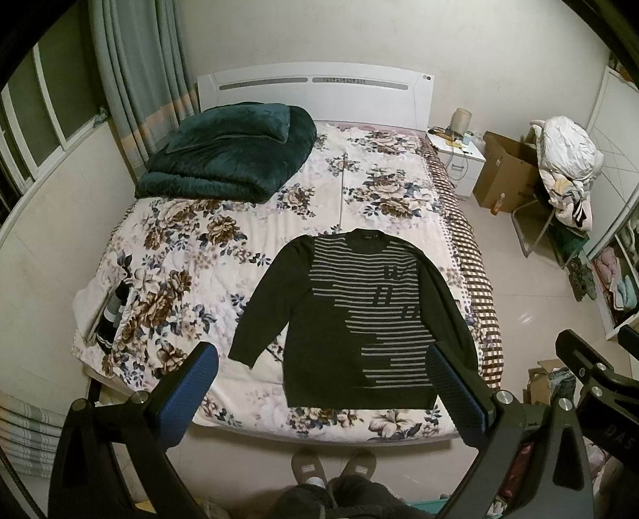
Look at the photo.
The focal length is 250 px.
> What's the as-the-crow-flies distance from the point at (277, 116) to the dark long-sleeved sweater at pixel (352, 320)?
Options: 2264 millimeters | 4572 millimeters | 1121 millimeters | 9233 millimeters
1121 millimeters
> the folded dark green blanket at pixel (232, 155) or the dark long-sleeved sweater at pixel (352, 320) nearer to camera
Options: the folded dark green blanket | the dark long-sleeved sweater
the dark long-sleeved sweater
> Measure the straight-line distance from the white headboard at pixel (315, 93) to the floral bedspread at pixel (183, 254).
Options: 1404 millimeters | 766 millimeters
1404 millimeters
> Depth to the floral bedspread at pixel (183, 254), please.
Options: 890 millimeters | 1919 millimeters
890 millimeters
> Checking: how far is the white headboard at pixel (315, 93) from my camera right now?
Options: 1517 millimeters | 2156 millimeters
1517 millimeters
